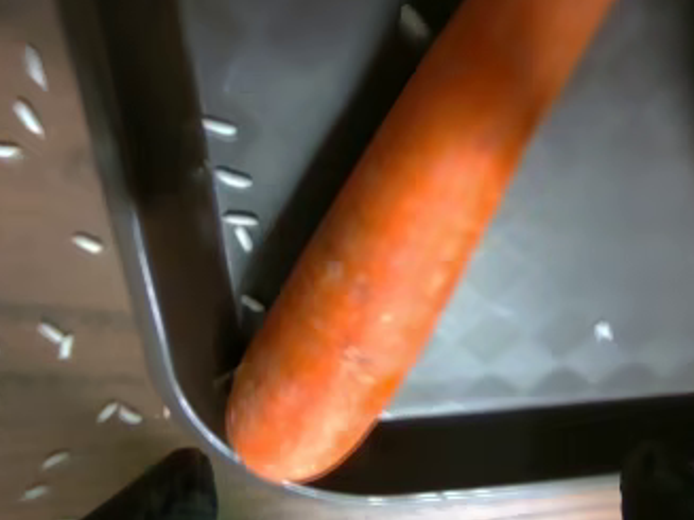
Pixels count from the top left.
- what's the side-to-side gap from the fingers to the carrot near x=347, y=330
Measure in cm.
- left by 1.2 cm
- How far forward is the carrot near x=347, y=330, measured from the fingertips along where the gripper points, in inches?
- ~1.2 in
